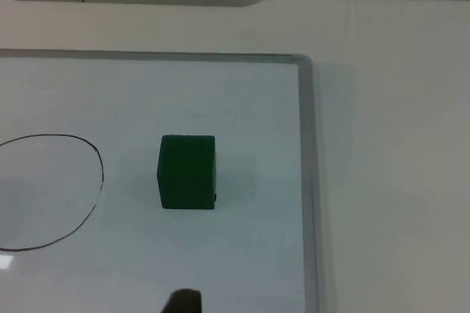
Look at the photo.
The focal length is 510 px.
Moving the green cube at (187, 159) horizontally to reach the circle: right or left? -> left
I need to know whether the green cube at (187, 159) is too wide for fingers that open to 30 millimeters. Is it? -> yes
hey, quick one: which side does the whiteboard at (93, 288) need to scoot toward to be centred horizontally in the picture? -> right
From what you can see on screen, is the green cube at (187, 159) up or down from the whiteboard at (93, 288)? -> up
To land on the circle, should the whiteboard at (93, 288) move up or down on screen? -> up
